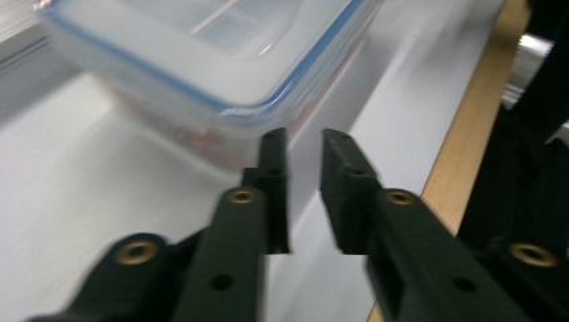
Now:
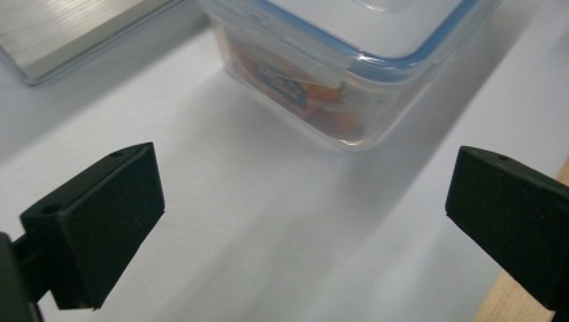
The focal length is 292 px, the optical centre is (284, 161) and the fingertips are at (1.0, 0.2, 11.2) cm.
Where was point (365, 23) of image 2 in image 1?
[227, 70]
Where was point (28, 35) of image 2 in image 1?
out of view
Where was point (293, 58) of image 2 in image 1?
[163, 106]
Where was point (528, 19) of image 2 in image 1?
[398, 43]
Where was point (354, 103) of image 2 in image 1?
[232, 143]
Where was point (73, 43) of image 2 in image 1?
out of view
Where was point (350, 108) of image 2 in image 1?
[230, 146]
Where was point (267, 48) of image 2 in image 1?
[140, 96]
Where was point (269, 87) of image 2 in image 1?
[158, 128]
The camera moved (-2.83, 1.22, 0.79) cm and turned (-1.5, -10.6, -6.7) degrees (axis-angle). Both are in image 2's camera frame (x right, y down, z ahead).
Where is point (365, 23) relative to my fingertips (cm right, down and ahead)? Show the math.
Match in image 1: (227, 70)
Lens distortion: small
Corrected for the turn = (227, 70) rotated by (1.5, 10.6, 6.7) degrees = (293, 60)
Shift in x = 293 − 365 = -72 px
Pixels from centre = 293 − 284 = 9 px
Depth = (focal length × move right − pixels from centre × move ahead) / shift = (292 × (-2.83) − 9 × 0.79) / (-72) = (-826.36 − 7.11) / (-72) = -833.47 / (-72) = 11.6 cm
Right of the camera = (x − centre x) × depth / focal length = (365 − 284) × 11.6 / 292 = 3.2 cm
Down from the camera = (y − centre y) × depth / focal length = (23 − 161) × 11.6 / 292 = -5.5 cm
Offset = (right, down, depth) − fingertips = (3.2, -5.5, 11.6) − (1.0, 0.2, 11.2) = (2.2, -5.7, 0.4) cm
If I closed now, would that point be between the fingertips? no
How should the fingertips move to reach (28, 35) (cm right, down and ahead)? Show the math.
Match in image 1: out of view, so can't triangulate
Depth by eye ≈ 19.1 cm
Right of the camera ≈ -16.9 cm
Down from the camera ≈ -8.3 cm
Offset = (right, down, depth) − fingertips = (-16.9, -8.3, 19.1) − (1.0, 0.2, 11.2) = (-17.9, -8.5, 7.9) cm
If I closed now, would that point be between the fingertips? no
